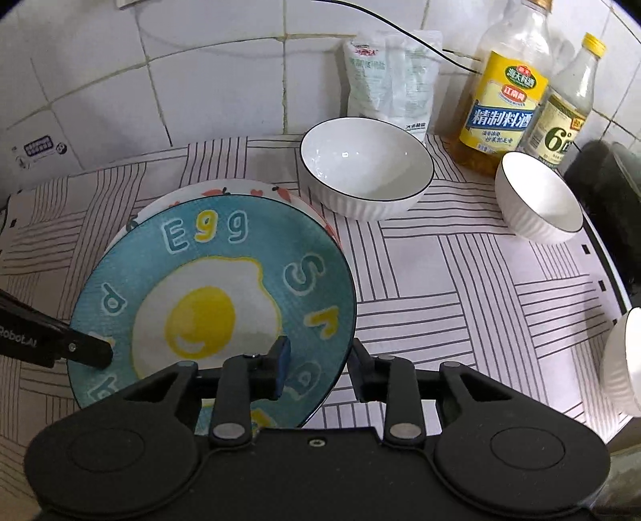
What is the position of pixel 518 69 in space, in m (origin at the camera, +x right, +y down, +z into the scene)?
(0.205, -0.211, 0.191)

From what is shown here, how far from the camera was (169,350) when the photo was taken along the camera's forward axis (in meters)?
0.160

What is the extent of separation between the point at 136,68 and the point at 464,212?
0.394 metres

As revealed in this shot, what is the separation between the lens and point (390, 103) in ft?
0.845

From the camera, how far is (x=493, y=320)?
21.9 cm

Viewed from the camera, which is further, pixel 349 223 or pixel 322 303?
pixel 349 223

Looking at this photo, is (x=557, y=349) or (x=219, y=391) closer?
(x=219, y=391)

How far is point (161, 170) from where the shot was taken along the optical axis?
0.298m

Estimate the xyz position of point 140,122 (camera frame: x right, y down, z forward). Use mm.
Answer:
(-217, -191, 280)

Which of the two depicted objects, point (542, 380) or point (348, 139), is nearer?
point (542, 380)

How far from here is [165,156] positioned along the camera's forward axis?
12.25 inches

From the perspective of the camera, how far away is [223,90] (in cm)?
27.4

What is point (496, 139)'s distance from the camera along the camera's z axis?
27.2 centimetres

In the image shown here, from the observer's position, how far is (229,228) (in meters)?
0.195

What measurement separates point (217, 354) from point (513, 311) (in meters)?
0.245

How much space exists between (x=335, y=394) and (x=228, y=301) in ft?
0.311

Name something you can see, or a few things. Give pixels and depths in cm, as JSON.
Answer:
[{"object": "smaller white bowl", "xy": [537, 196], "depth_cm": 27.4}, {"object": "pouch", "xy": [385, 80], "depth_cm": 24.3}, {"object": "large white bowl", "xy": [365, 160], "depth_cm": 27.5}]

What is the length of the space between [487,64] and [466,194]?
0.155m
